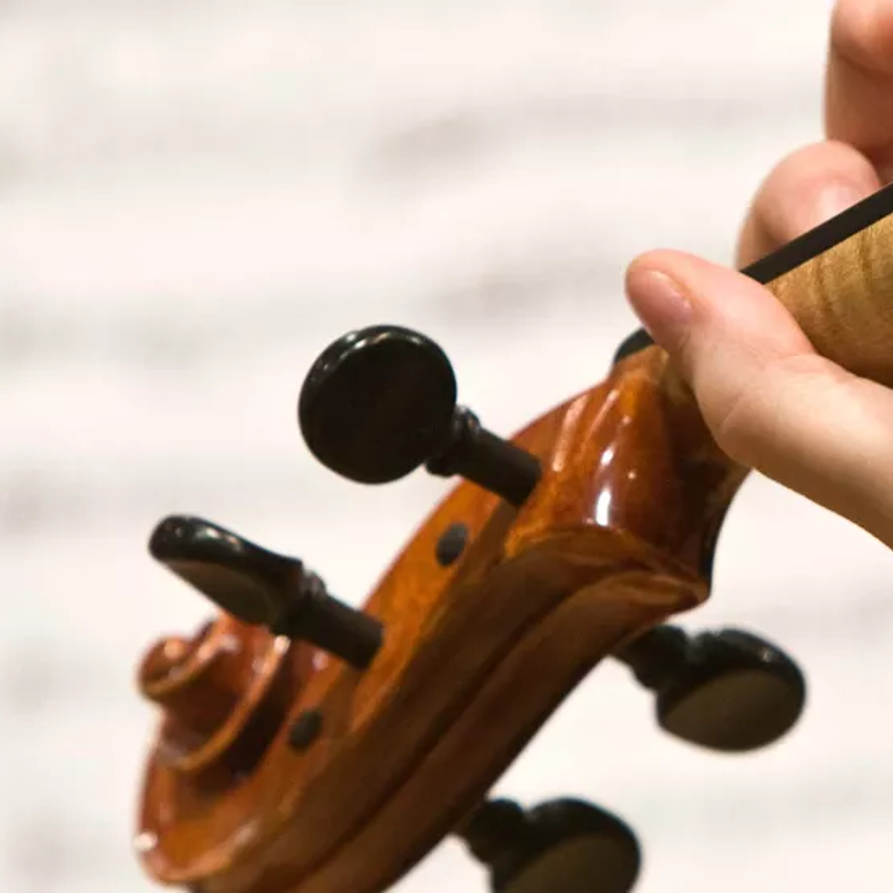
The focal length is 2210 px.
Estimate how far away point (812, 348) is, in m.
0.32
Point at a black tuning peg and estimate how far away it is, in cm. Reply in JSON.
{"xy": [402, 416], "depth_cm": 32.6}
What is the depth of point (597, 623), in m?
0.34
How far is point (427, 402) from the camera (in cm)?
32.7
